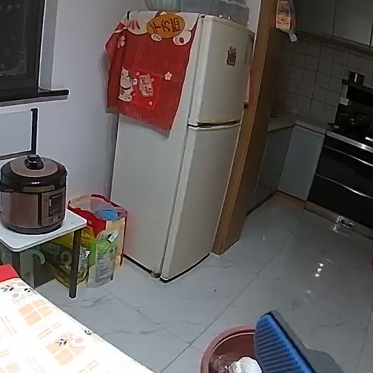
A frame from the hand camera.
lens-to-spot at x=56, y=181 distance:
1.30 meters
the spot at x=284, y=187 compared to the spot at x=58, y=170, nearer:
The spot at x=58, y=170
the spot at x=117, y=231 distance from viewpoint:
1.79 meters
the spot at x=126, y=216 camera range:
1.96 meters
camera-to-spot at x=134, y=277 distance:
1.91 meters
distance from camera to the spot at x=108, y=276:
1.81 meters
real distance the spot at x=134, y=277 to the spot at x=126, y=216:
0.34 meters
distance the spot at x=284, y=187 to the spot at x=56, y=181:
2.62 meters
